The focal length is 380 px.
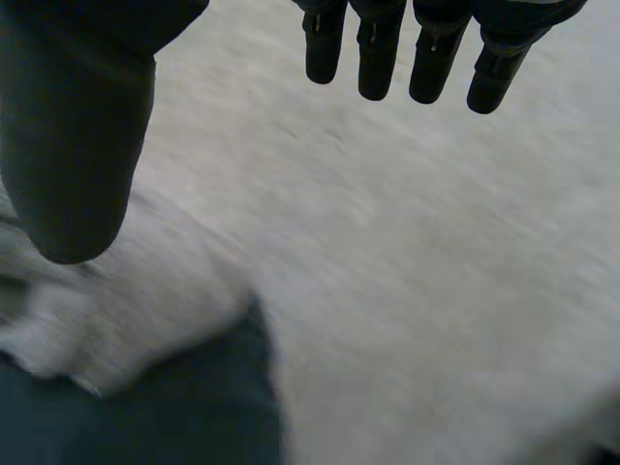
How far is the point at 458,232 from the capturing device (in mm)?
695

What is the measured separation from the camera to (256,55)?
560mm

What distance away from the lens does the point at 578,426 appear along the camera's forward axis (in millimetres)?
908

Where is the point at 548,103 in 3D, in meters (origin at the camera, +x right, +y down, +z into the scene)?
(0.401, -0.209, 0.626)

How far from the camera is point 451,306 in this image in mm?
750

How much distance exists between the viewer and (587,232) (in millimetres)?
719

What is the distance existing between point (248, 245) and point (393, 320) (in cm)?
32.2

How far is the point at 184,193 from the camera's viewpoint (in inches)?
24.45

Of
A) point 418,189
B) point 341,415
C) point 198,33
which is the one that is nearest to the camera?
point 198,33

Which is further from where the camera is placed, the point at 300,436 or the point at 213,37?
the point at 300,436

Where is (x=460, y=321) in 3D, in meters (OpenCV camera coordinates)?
(0.309, 0.185, 0.764)

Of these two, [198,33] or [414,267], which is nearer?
[198,33]

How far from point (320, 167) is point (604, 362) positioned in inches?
30.88

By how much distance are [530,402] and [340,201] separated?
66.8 centimetres

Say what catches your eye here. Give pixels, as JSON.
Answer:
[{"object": "grey cloth", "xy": [116, 320]}, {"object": "dark teal cloth", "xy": [146, 418]}]

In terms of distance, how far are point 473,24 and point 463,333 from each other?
1.855ft

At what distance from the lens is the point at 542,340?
802 millimetres

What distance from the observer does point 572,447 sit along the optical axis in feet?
3.043
